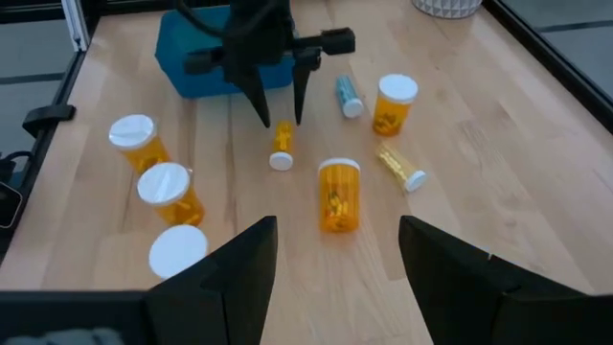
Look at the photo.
distance from camera to the spot at [414, 68], in cm? -> ~47.9 centimeters
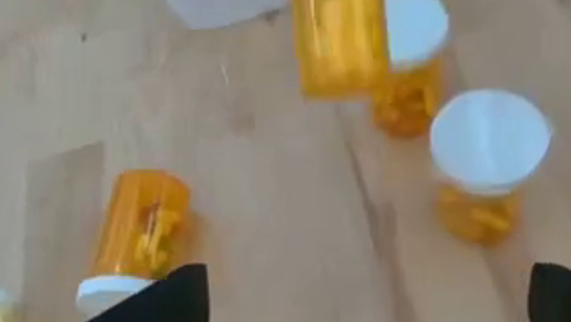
distance from camera to the spot at [283, 195], in cm? -> ~31.4 centimeters
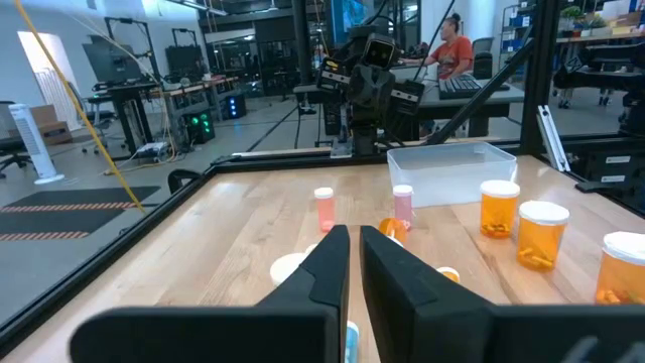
distance from camera to the spot at [227, 183], in cm? -> ~72.1 centimeters
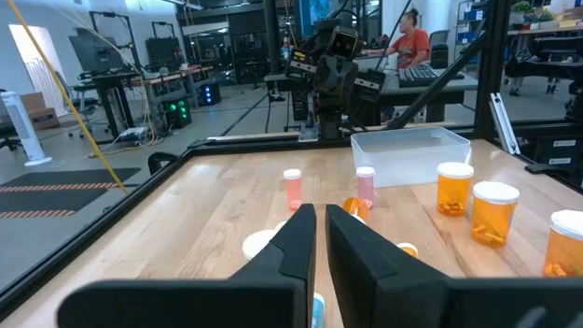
distance from camera to the spot at [105, 107], in cm? -> ~396.4 centimeters
